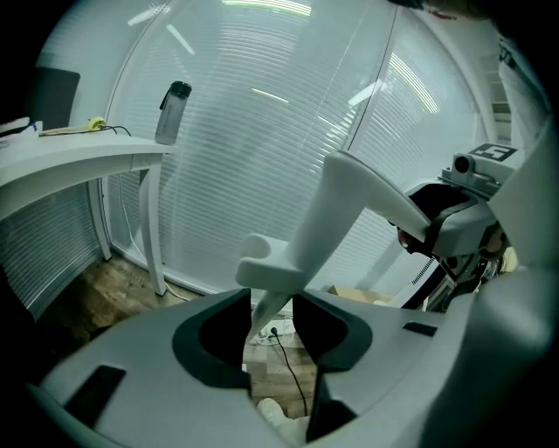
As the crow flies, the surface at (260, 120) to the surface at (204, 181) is twelve inches.
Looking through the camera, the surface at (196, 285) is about twenty-seven inches away.
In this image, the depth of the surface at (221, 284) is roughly twenty-seven inches.
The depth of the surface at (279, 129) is fifteen inches.
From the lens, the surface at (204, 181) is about eighteen inches away.
